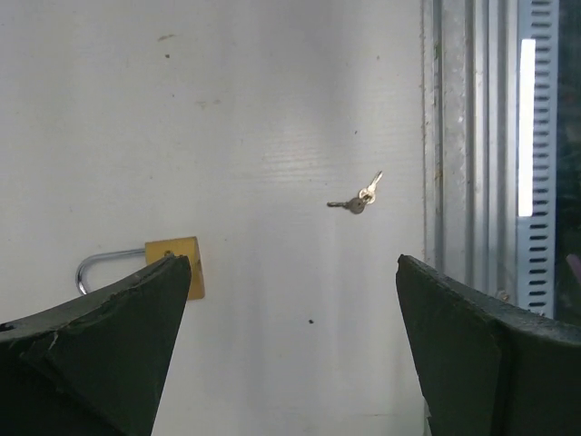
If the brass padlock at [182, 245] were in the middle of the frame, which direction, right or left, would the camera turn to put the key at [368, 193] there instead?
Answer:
right
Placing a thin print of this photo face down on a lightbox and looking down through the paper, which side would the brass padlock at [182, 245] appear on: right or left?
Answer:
right
